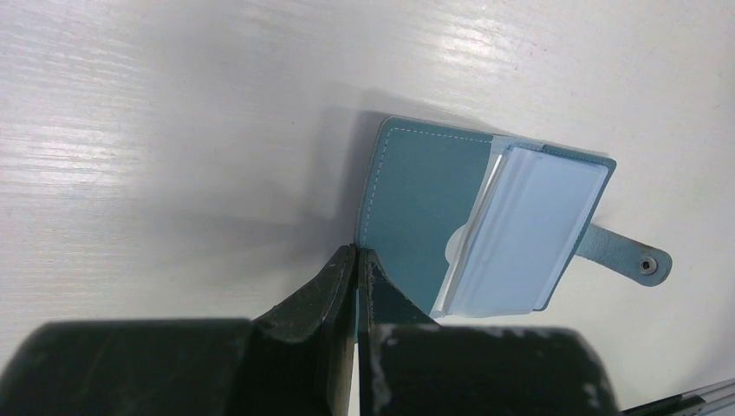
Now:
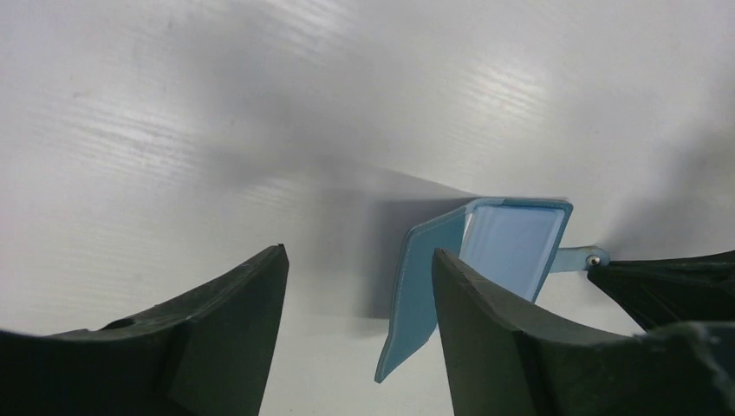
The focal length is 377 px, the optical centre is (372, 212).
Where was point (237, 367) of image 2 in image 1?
on the gripper
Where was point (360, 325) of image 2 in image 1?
hidden
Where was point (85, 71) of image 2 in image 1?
out of view
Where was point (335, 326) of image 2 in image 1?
hidden
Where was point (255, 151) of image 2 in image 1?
out of view
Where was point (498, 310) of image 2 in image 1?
on the gripper
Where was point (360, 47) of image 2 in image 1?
out of view
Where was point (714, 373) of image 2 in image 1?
on the gripper
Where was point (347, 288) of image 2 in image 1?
hidden
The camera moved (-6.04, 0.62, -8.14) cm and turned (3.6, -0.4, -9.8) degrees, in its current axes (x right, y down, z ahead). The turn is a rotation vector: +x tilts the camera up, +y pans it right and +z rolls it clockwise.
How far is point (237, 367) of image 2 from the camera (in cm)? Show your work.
Match in image 1: it moves with the camera, so can't triangulate
Estimated depth: about 9.8 cm
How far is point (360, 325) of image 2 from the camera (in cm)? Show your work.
Match in image 1: hidden, so can't triangulate
Estimated depth: about 26.3 cm
